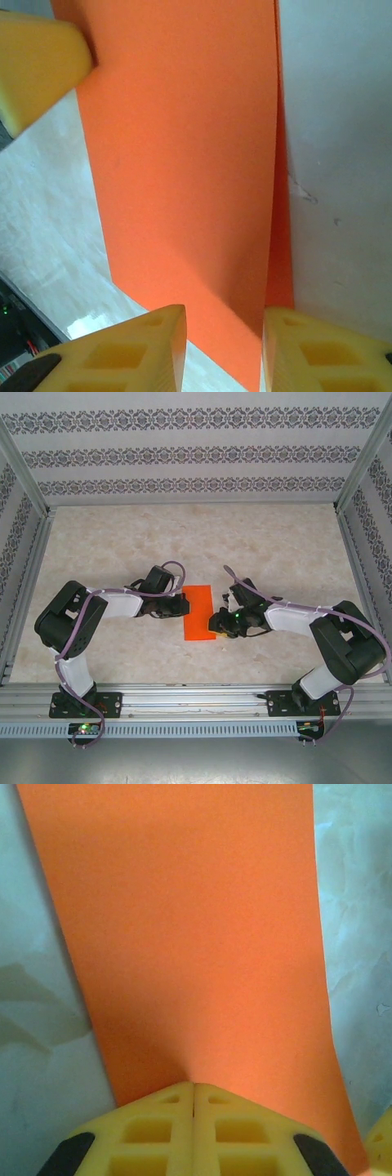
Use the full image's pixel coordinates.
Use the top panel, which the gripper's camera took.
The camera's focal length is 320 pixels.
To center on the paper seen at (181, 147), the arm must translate left.
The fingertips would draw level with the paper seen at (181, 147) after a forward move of 31 millimetres.
